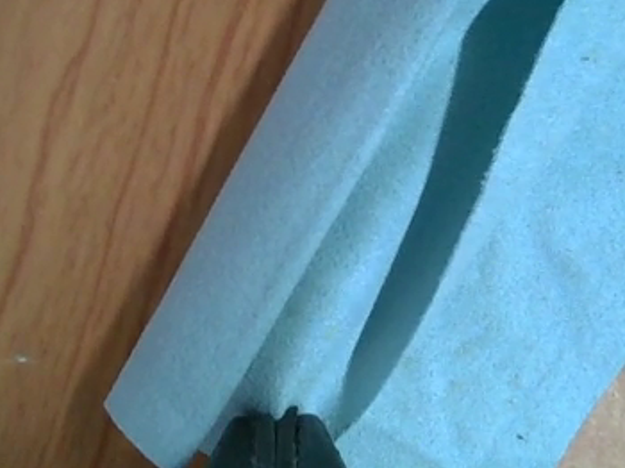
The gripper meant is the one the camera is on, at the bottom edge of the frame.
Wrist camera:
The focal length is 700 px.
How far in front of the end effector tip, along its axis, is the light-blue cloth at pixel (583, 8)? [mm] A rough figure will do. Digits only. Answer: 22
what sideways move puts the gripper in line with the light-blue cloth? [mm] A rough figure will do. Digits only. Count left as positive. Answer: -40
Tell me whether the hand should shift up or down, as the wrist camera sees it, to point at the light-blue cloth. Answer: up
